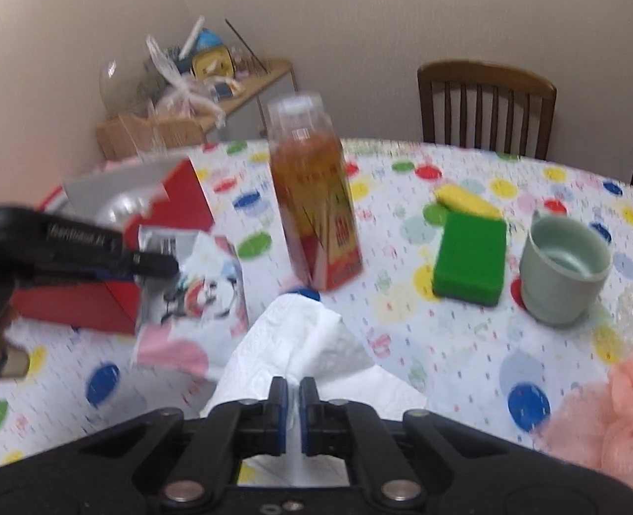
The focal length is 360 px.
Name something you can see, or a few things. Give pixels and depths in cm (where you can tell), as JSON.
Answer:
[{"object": "pale green cup", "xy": [565, 268]}, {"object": "juice bottle", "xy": [318, 209], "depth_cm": 31.5}, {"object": "green sponge", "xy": [469, 258], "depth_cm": 34.1}]

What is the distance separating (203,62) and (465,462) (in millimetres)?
1152

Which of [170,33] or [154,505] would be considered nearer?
[154,505]

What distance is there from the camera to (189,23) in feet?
3.700

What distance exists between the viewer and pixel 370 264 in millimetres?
397

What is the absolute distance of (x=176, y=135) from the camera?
30.51 inches

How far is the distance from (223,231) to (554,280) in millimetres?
403

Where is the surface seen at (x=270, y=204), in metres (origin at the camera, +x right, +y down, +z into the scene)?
(-0.065, -0.077, 0.523)

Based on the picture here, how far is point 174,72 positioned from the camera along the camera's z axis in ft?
2.768

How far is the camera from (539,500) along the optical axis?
44mm

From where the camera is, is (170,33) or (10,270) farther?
(170,33)

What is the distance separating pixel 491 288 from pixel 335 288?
0.156 meters

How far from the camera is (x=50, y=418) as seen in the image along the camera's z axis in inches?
11.60

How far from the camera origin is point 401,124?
4.060ft

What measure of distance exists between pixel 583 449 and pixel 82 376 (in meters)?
0.484

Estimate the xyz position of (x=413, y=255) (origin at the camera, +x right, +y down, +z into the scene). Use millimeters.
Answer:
(106, -3, 397)

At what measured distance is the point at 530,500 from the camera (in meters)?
0.045
